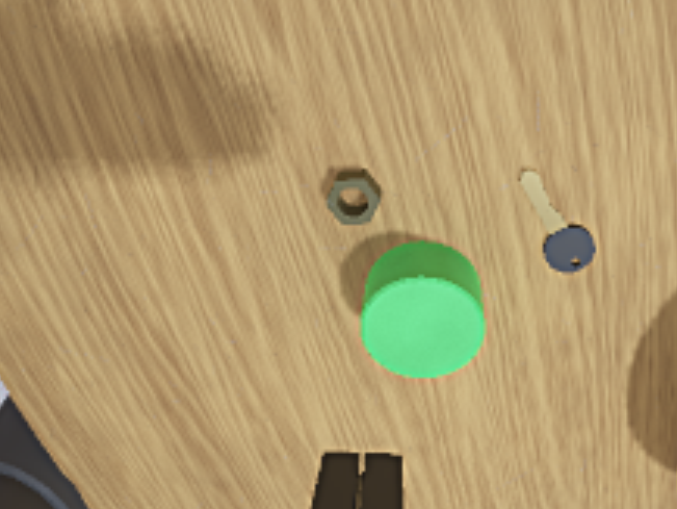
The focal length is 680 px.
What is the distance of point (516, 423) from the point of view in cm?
32.7

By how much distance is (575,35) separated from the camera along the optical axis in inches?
9.10

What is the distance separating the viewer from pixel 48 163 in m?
0.286

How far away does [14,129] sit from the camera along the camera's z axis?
0.279m

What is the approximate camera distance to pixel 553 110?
24.7cm

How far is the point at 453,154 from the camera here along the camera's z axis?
261mm

